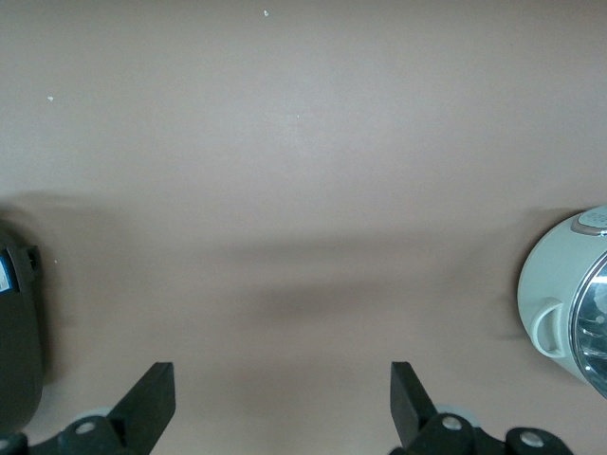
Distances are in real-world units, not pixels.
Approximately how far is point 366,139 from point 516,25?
9.95 inches

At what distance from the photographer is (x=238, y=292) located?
1.850 feet

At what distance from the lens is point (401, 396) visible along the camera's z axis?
0.14 meters

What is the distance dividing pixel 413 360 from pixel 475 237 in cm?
21.3

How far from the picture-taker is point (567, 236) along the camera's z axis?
0.47 m

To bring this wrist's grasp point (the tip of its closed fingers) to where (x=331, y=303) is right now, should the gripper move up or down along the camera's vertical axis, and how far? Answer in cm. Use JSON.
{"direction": "down", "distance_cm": 4.8}

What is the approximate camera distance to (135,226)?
0.55 metres

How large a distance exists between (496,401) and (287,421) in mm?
337

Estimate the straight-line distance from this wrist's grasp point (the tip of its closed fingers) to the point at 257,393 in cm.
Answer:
47.4

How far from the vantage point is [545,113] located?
0.51m

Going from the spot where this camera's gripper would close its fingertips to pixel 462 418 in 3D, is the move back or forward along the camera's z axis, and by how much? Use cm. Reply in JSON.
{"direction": "back", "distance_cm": 5.7}

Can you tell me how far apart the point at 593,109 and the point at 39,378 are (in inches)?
35.45

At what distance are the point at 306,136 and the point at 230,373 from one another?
387 mm

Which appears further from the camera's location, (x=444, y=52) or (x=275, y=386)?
(x=275, y=386)

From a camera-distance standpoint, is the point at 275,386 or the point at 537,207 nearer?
the point at 537,207

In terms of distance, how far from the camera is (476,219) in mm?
539

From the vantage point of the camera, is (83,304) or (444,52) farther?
(83,304)

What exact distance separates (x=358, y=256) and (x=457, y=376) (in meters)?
0.25

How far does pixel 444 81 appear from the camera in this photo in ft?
1.68

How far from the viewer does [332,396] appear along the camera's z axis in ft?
1.93

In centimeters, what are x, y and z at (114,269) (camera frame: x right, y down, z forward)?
(-29.6, 5.9, 56.2)

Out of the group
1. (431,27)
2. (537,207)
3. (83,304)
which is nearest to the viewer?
(431,27)

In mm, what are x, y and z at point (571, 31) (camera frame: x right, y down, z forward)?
(361, -272, 497)

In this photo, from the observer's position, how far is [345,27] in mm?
502

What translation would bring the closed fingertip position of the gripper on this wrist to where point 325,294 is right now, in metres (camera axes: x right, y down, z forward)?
(0.040, 0.033, 0.397)

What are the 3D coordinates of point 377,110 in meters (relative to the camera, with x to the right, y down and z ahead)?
(0.101, -0.171, 0.518)

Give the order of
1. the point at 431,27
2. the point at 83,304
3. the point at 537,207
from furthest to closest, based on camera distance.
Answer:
the point at 83,304 > the point at 537,207 > the point at 431,27
